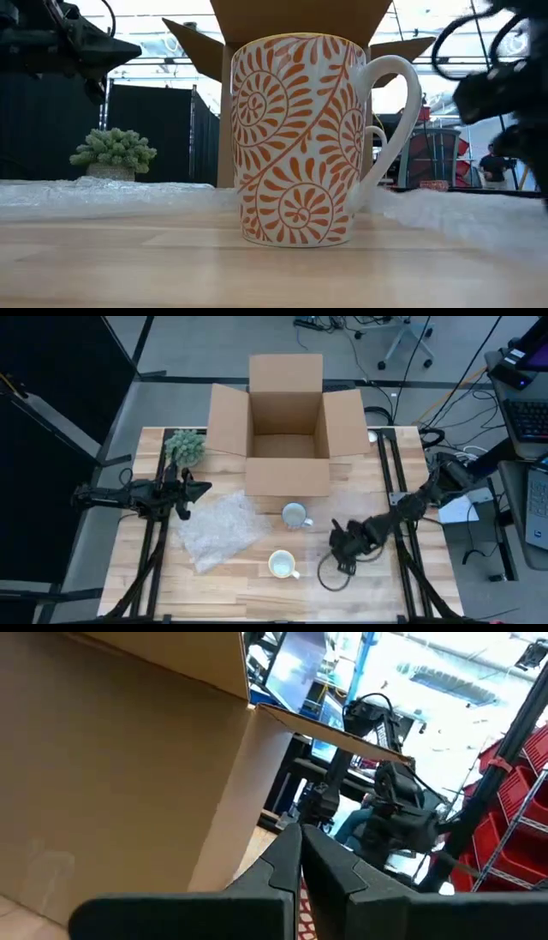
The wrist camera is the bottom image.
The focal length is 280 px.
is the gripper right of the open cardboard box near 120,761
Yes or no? Yes
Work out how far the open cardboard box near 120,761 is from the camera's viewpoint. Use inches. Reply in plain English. The open cardboard box near 120,761 is at a depth of 9.2 inches.
